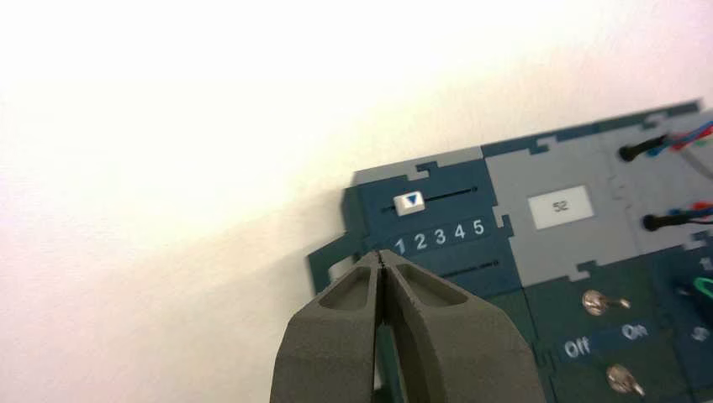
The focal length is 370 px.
Question: Which is farther from the spot the photo was taken from, the top slider near column 410, row 202 or the spot at column 103, row 383?
Answer: The spot at column 103, row 383 lies farther out.

Question: So how far away from us is the small display near column 561, row 207 in this picture?
Answer: I'd estimate 10.7 inches.

Question: Camera distance of the spot at column 636, row 331?
Answer: About 10.2 inches from the camera.

